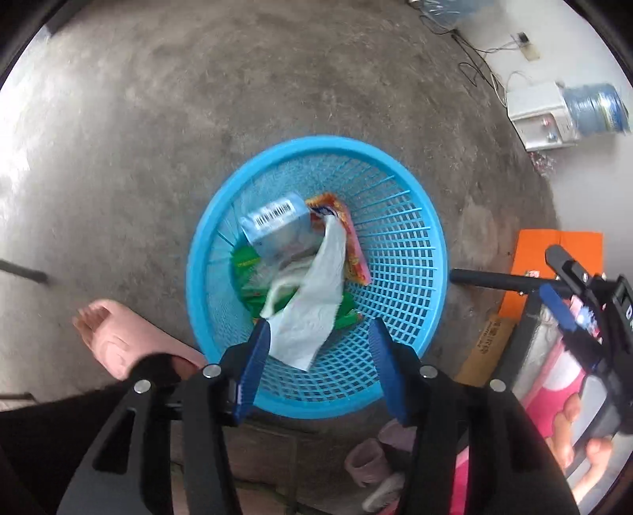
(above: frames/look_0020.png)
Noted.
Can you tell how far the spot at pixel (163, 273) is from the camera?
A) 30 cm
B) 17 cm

A) 30 cm

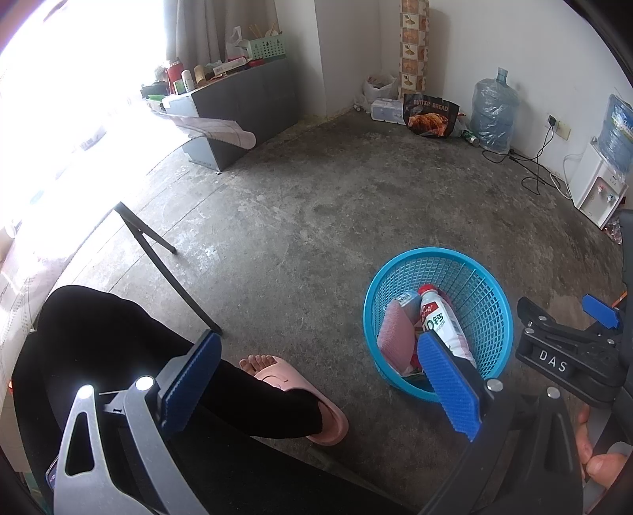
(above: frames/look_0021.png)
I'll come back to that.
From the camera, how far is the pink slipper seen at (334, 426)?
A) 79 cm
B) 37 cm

B) 37 cm

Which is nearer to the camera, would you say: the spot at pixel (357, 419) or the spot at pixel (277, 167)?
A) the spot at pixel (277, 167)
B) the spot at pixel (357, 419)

B) the spot at pixel (357, 419)

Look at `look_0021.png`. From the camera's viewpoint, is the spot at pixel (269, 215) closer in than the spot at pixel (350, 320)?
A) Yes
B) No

B) No

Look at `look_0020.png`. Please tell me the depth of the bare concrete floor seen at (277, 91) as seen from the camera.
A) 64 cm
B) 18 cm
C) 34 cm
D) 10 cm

C) 34 cm

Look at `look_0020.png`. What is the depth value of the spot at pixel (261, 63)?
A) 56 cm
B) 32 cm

B) 32 cm

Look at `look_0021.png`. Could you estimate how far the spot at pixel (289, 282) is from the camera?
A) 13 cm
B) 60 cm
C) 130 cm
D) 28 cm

B) 60 cm

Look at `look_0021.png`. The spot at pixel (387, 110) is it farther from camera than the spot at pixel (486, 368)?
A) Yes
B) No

A) Yes

